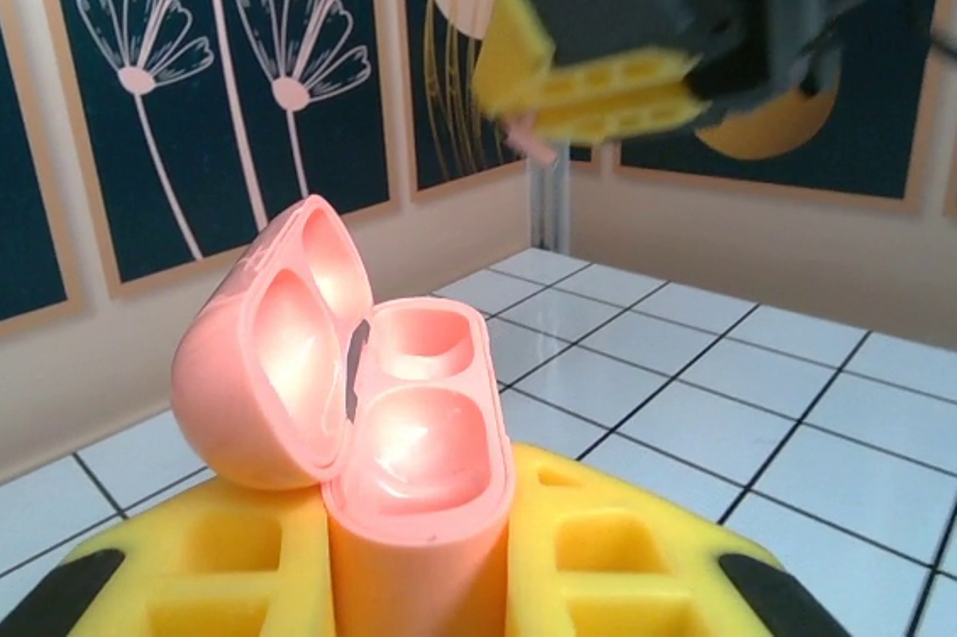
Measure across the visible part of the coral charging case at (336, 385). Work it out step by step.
Physical span ≈ 3.9 cm
Endpoints: (213, 296), (507, 509)
Span in pixels = √((507 − 213)² + (509 − 296)²) = 363 px
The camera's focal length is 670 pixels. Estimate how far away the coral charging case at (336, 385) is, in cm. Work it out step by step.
Depth = focal length × physical span ÷ span in pixels = 670 × 3.9 ÷ 363 = 7.2 cm
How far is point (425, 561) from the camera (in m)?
0.067
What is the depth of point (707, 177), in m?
0.785
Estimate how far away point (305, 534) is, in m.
0.067
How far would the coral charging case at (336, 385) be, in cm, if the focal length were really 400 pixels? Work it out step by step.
Depth = focal length × physical span ÷ span in pixels = 400 × 3.9 ÷ 363 = 4.3 cm
